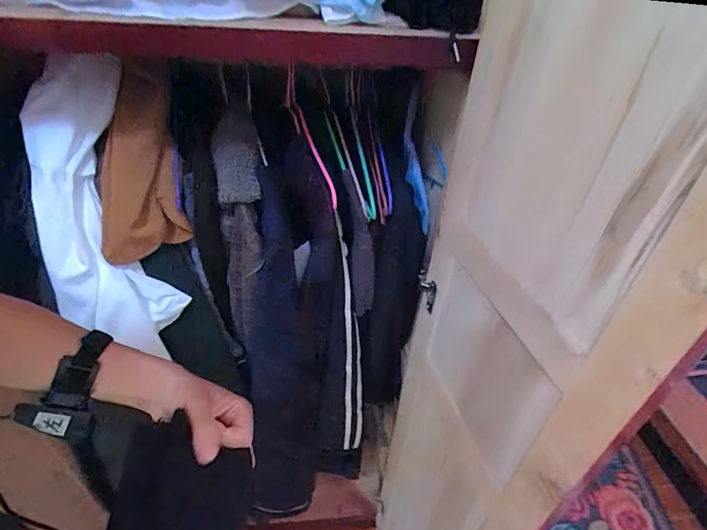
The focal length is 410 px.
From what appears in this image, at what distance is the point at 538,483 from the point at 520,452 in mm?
39

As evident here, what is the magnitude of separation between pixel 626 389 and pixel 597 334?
4.6cm

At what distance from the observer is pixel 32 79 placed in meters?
0.540

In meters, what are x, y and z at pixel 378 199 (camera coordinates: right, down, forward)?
(0.038, -0.097, 0.615)

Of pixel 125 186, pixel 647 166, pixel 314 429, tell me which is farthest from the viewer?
pixel 314 429

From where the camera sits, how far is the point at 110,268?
1.864 feet

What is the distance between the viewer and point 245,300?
71.4cm

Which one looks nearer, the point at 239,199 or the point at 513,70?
the point at 513,70

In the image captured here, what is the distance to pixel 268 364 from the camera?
784 millimetres

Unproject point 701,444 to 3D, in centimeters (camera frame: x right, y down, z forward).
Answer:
(107.5, 55.6, 127.2)

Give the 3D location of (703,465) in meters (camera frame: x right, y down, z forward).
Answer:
(1.085, 0.622, 1.274)

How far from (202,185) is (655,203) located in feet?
1.865

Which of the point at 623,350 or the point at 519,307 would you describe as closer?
the point at 623,350

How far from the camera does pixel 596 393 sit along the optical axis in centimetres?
34.8

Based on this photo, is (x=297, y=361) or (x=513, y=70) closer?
(x=513, y=70)

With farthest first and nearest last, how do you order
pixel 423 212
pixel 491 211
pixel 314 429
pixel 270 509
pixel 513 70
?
pixel 270 509
pixel 314 429
pixel 423 212
pixel 491 211
pixel 513 70

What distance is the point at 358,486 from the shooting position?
122.2 centimetres

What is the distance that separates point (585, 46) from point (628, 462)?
1.545 m

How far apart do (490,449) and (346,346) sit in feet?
0.995

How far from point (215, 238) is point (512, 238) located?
448 mm

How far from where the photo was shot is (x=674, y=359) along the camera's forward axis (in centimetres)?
28.1

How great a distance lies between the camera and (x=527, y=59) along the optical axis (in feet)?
1.302

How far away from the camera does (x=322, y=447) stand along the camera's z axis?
90.4 centimetres
